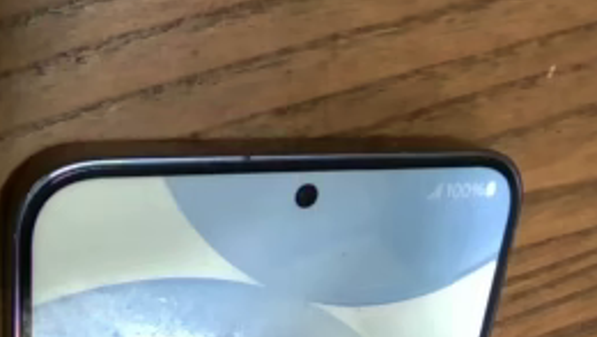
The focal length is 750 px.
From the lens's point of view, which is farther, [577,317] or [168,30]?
[577,317]

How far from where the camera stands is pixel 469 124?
4.78 inches

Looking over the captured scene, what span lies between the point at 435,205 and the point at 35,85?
5.9 cm

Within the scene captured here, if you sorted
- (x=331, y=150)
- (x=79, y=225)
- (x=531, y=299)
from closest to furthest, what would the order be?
1. (x=79, y=225)
2. (x=331, y=150)
3. (x=531, y=299)

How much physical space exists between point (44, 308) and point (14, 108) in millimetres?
25

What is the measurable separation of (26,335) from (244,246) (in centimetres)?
3.1

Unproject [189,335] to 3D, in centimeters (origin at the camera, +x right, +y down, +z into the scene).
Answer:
(-1.5, 2.3, 10.1)

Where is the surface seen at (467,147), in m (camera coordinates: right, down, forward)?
(0.026, -0.003, 0.123)

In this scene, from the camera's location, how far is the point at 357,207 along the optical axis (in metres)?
0.107

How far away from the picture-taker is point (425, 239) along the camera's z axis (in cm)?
11.4

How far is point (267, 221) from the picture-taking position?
0.332ft

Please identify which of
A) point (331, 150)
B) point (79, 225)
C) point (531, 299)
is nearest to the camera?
point (79, 225)

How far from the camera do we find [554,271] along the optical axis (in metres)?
0.141

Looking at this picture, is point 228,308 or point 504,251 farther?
point 504,251

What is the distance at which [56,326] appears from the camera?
92 mm

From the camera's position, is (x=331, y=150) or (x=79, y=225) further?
(x=331, y=150)

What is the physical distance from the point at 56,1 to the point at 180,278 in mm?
38

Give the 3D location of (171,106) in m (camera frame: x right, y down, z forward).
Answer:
(-0.017, -0.008, 0.097)

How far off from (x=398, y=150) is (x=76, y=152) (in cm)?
4.9

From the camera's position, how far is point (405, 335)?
11.9 cm

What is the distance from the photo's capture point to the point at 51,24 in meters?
0.087

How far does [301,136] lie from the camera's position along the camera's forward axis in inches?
4.23
